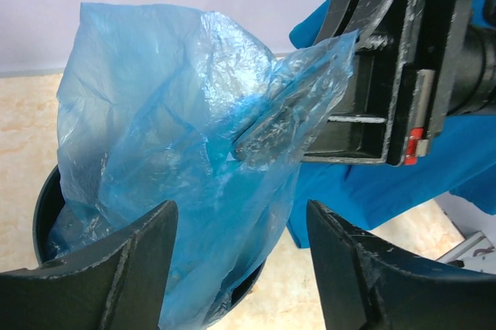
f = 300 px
Q: What lateral offset do the fingertips have to make up to be aligned with the bag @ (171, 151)?
A: 1.5 inches left
Q: The bin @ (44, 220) is to the right of the end effector, true? Yes or no?
A: no
Q: Would the hand remain short of the bin following a 1 inch forward move along its axis? Yes or no?
A: yes
